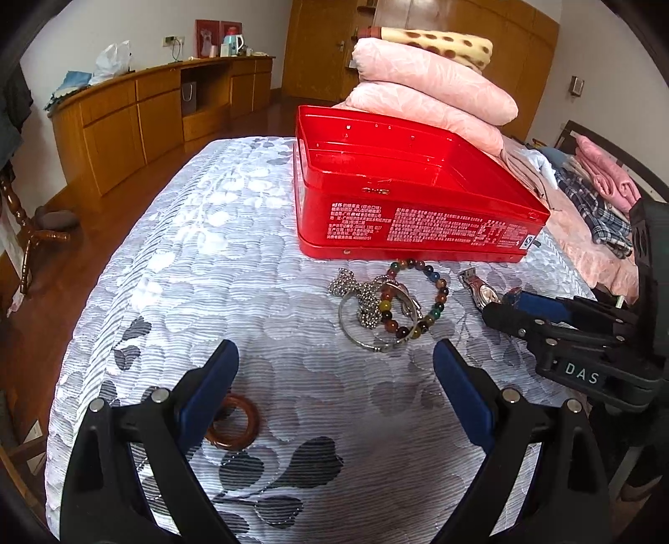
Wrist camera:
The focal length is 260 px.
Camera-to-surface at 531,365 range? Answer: Looks like 15 centimeters.
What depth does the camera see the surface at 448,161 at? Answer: Approximately 36 centimeters.
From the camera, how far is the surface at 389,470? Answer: Depth: 10 centimeters.
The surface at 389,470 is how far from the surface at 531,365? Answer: About 14 centimeters, straight-line.
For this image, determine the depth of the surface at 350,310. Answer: 16 centimeters, roughly.
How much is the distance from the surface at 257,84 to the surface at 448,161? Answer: Around 252 centimeters.
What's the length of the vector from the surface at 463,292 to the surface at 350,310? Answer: Roughly 10 centimeters.
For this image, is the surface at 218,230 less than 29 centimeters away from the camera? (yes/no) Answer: Yes.
